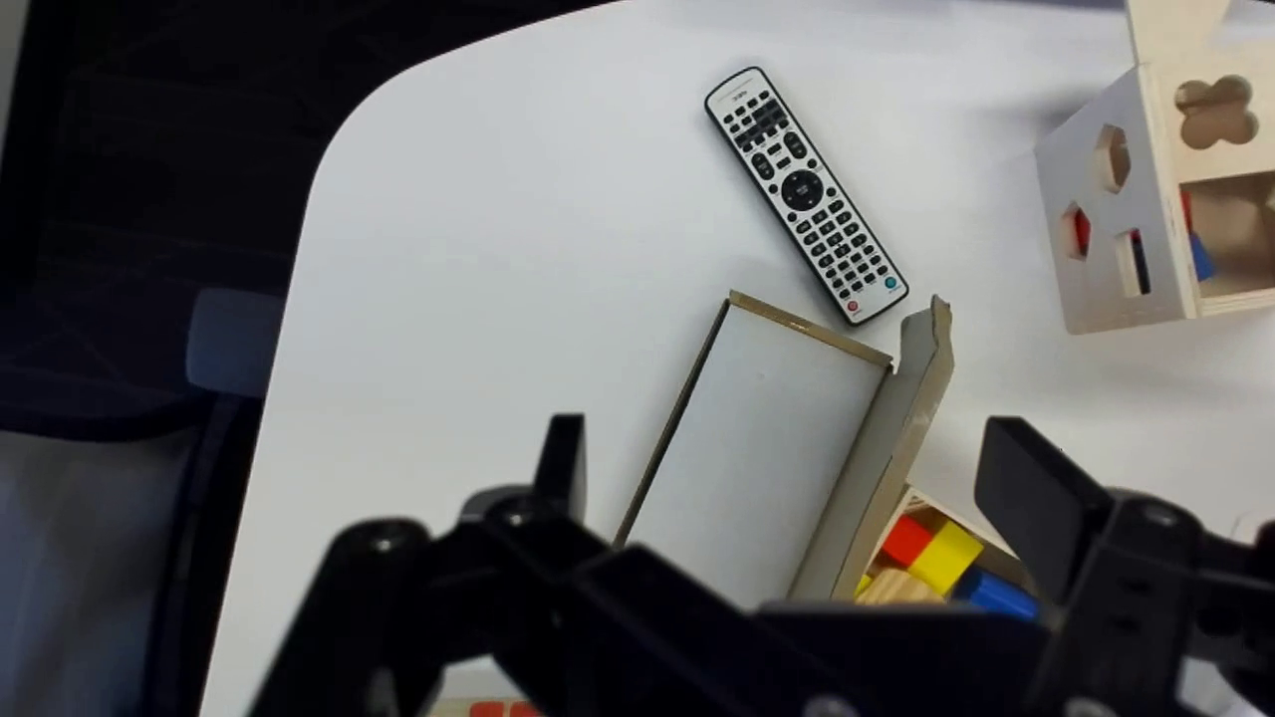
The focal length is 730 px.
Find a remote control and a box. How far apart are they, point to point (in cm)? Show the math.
Remote control: pixel (750, 113), depth ≈ 54.0 cm
Box: pixel (799, 421), depth ≈ 50.0 cm
Gap in the image plane ≈ 22.7 cm
Depth gap = 54.0 − 50.0 = 4.0 cm
Straight-line distance = √(gap in the image plane² + depth gap²) = √(22.7² + 4.0²) = 23.0 cm
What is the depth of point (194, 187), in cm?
146.9
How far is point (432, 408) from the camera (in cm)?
58.6
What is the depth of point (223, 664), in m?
0.605
